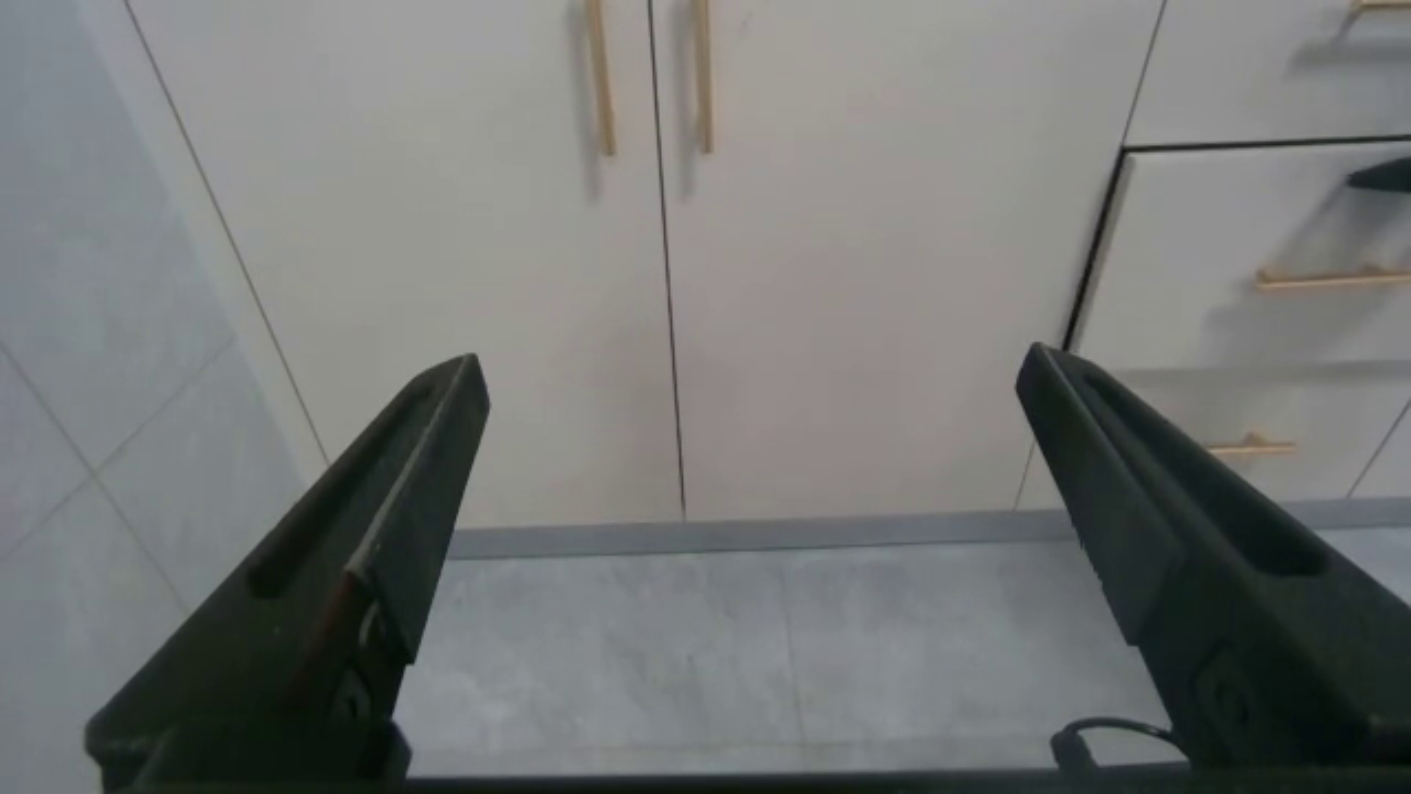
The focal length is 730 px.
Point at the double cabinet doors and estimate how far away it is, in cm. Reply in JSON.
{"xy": [651, 221], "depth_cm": 68.5}
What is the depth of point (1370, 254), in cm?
74.5
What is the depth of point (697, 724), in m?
0.863
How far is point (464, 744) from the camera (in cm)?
84.8
